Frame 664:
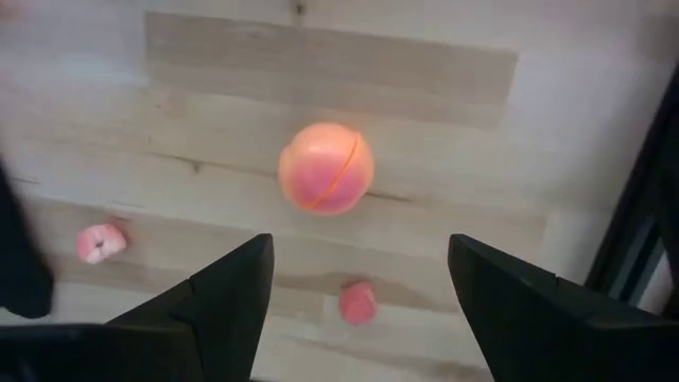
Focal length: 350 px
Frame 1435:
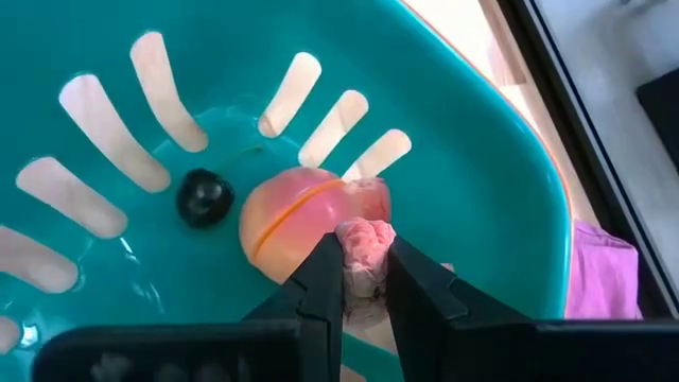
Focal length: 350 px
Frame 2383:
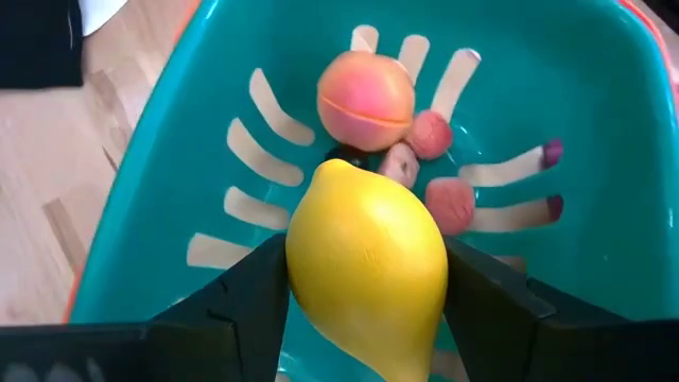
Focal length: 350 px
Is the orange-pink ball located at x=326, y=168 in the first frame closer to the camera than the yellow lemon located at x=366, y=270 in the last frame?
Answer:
No.
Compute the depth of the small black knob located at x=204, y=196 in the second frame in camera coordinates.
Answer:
Approx. 14.8 centimeters.
